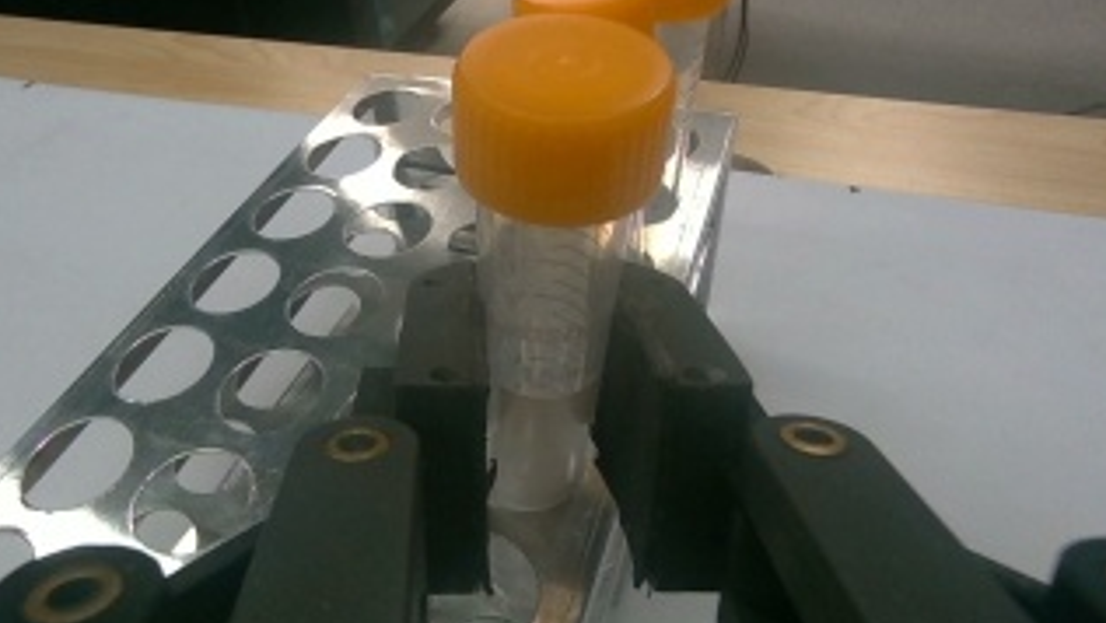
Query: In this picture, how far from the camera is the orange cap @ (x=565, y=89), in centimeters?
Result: 6.3 centimeters
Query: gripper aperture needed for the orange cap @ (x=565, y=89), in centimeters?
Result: 1.9 centimeters
